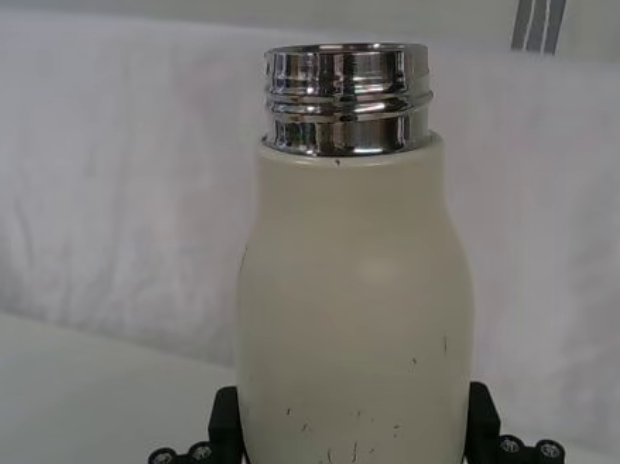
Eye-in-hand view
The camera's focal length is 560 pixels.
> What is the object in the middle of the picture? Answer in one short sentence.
It is a cream-coloured bottle with a shiny metal neck.
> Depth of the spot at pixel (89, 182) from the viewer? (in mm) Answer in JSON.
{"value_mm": 601}
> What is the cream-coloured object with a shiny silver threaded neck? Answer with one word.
Bottle
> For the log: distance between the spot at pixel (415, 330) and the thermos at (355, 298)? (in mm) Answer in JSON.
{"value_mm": 18}
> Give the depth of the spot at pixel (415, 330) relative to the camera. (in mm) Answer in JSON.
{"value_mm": 133}
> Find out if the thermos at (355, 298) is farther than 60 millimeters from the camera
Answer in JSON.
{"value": true}
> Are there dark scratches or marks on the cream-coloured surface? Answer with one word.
Yes
